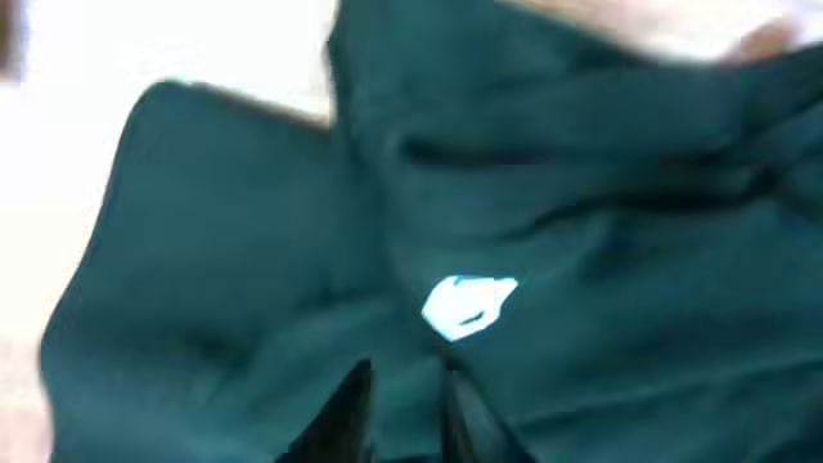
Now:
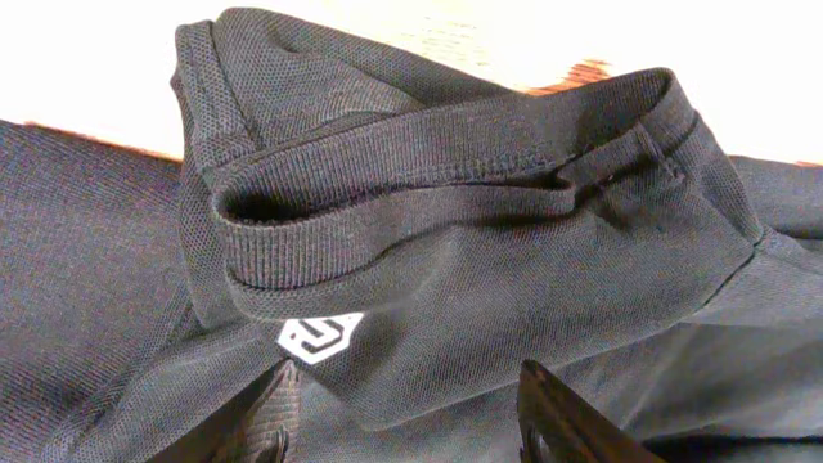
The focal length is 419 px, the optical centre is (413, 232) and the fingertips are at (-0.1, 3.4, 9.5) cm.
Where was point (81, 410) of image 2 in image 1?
[224, 355]
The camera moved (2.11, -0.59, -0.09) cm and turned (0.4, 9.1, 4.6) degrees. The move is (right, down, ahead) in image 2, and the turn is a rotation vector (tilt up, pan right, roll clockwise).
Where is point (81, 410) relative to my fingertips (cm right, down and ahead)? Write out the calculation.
Same point in image 1: (224, 355)
Lens distortion: small
With the camera's turn undone = (224, 355) rotated by (-0.4, -9.1, -4.6) degrees = (149, 388)
Disparity in x = 149 - 81 = 68 px
Pixels from centre = 149 - 413 = -264 px
Depth = (focal length * move right - pixels from centre * move ahead) / disparity = (419 * 2.11 - (-264) * (-0.09)) / 68 = (884.09 - 23.76) / 68 = 860.33 / 68 = 12.7 cm
Right of the camera = (x - centre x) * depth / focal length = (81 - 413) * 12.7 / 419 = -10.1 cm
Down from the camera = (y - centre y) * depth / focal length = (410 - 232) * 12.7 / 419 = 5.4 cm
From the fingertips = (right, down, depth) - fingertips = (-10.1, 5.4, 12.7) - (-0.1, 3.4, 9.5) = (-10.0, 2.0, 3.2) cm
Between the fingers? no
